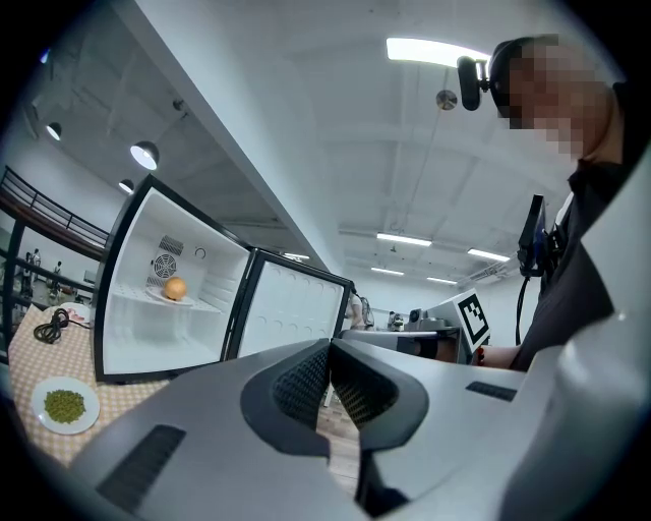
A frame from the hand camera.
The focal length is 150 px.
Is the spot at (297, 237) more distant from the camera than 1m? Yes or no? Yes.
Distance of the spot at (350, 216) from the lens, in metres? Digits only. 3.997
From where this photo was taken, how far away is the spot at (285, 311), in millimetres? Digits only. 542
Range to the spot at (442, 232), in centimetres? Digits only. 346.5
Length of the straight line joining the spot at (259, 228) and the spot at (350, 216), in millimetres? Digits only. 2484
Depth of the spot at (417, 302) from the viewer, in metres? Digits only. 5.414
